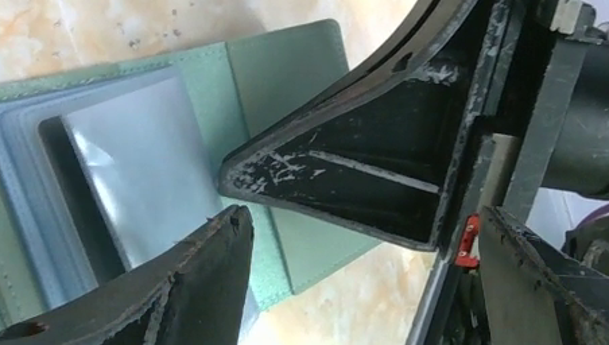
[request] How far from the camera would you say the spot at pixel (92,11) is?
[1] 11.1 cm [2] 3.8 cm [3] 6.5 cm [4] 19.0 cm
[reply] 4
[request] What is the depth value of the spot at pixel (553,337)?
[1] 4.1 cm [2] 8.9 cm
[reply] 2
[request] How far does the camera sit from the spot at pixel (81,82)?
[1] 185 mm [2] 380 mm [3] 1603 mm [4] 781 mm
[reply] 1
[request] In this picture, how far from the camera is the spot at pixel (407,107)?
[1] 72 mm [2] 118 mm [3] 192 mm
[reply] 3
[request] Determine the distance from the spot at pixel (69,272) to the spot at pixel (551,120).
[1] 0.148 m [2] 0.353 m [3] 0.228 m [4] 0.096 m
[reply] 1
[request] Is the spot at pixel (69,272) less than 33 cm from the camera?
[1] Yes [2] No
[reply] 1
